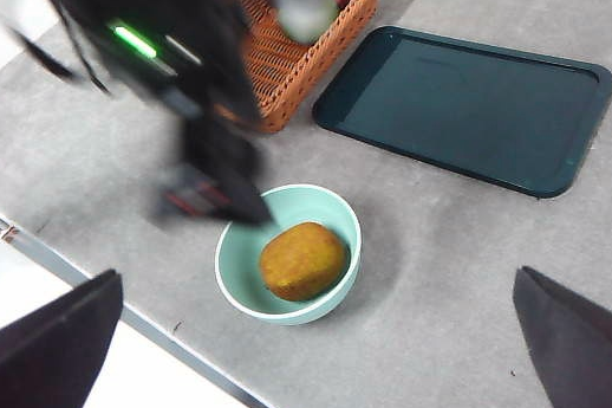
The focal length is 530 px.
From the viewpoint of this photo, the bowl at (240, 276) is 44.2 centimetres away.
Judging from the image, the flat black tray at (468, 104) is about 27.1 centimetres long.
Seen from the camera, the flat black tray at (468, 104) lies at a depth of 53.3 centimetres.
